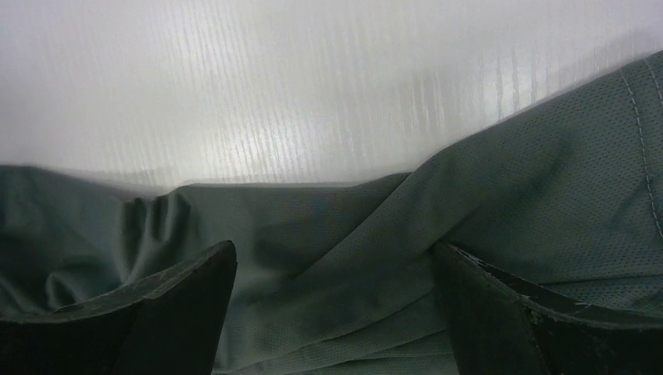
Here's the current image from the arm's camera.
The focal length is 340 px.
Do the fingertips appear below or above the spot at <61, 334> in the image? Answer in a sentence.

In the image, the fingertips are above the spot at <61, 334>.

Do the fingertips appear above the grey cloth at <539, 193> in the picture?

No.

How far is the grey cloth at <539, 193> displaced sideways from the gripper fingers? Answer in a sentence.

Measured sideways from the fingers, the position of the grey cloth at <539, 193> is 3.0 inches to the right.

